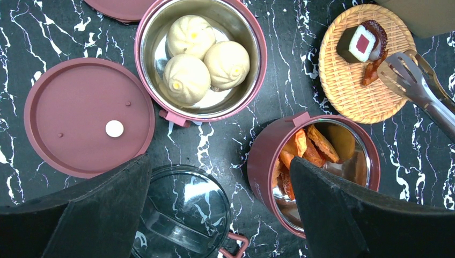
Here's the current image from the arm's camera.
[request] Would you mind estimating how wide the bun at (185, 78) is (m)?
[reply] 0.051 m.
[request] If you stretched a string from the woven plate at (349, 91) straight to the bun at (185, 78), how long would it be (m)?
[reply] 0.257 m.
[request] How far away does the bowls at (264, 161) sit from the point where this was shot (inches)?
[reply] 10.7 in.
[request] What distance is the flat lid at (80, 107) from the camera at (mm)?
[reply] 282 mm.
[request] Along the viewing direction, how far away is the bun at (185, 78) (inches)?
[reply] 10.1 in.
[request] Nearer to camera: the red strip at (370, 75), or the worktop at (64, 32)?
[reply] The worktop.
